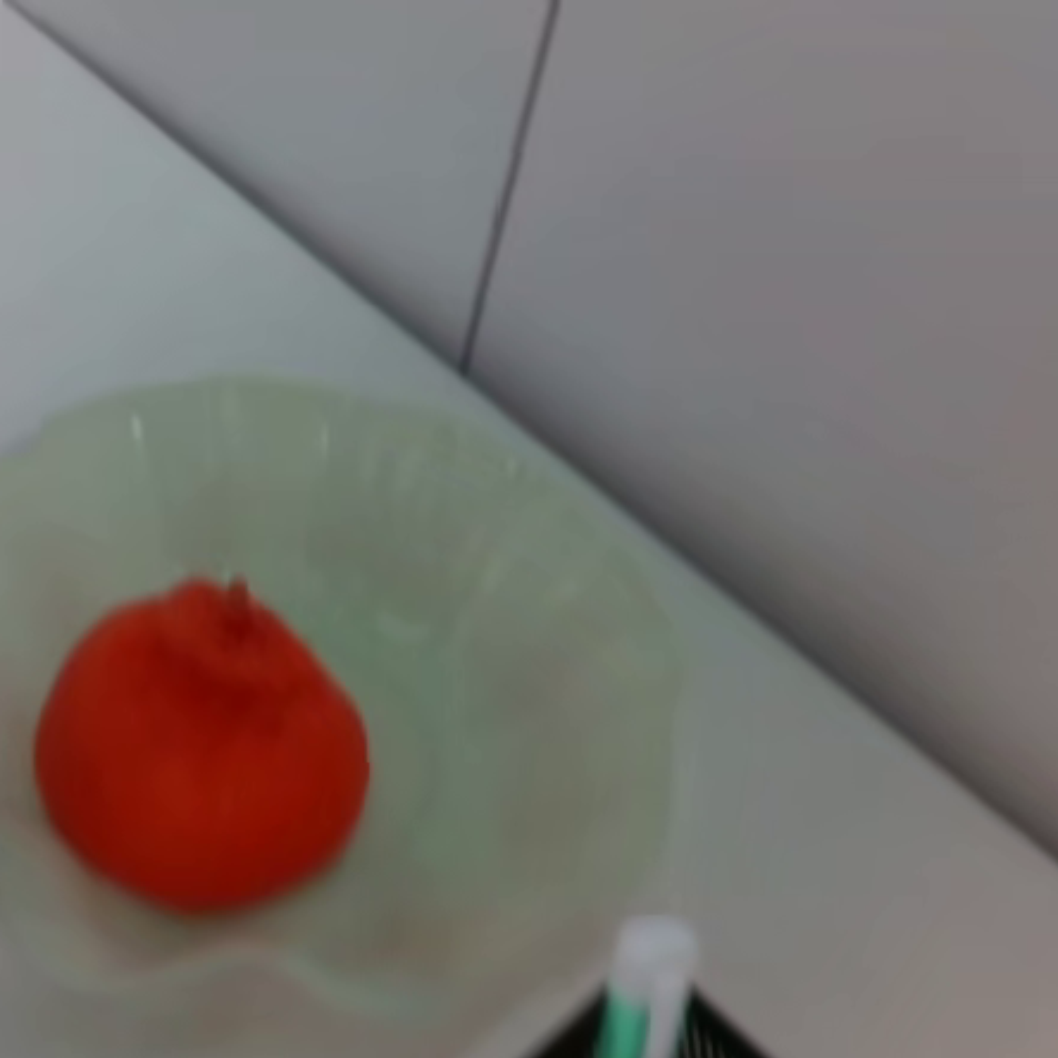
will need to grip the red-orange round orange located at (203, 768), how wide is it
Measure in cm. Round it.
8 cm wide.
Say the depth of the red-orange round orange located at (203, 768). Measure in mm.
353 mm or so.
